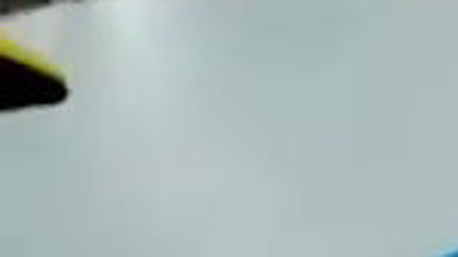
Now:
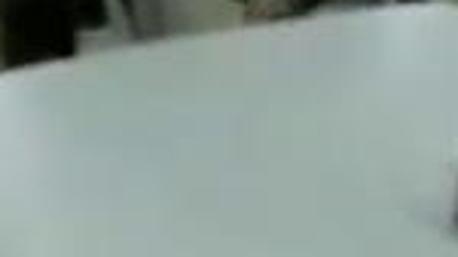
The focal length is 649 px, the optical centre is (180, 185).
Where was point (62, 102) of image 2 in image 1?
[254, 3]
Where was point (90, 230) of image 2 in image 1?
[310, 111]
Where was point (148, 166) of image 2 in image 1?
[356, 59]
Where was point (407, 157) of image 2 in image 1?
out of view
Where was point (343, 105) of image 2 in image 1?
out of view
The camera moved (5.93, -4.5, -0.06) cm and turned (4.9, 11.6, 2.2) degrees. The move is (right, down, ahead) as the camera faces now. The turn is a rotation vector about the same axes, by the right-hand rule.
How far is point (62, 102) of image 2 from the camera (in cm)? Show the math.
In image 1: (254, 3)
Lens distortion: too large to triangulate
Depth ≈ 65.8 cm
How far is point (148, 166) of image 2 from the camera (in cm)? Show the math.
In image 1: (356, 59)
Lens distortion: too large to triangulate
Depth ≈ 51.9 cm
